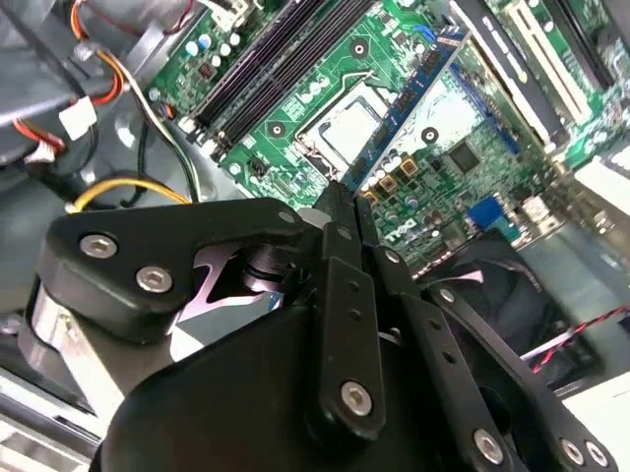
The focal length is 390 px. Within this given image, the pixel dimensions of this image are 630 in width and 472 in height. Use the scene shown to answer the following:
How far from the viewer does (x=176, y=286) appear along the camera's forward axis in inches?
2.96

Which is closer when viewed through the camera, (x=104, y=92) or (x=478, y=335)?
(x=478, y=335)

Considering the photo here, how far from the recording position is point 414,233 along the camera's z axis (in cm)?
30.8

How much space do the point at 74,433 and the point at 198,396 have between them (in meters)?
0.19

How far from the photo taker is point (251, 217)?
0.11 m

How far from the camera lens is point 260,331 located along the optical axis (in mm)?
79

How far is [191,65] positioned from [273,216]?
18.5cm

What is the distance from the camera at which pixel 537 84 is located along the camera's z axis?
0.19 m

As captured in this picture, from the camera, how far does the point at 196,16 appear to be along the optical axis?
0.801 ft

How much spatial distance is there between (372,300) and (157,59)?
0.24 meters

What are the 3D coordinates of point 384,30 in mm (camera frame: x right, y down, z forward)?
(43, -124, 238)

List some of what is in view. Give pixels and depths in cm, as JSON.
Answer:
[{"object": "socket", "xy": [346, 122], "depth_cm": 26.2}, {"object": "ram", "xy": [413, 93], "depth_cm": 16.9}]

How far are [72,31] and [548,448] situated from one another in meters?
0.28

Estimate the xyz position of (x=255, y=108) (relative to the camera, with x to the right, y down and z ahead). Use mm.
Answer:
(-39, -83, 260)

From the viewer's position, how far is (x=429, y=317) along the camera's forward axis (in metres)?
0.10

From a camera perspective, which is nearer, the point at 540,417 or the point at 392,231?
the point at 540,417

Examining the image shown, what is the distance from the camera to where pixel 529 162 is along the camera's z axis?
27.6cm

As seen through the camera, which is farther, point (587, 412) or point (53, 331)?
point (587, 412)
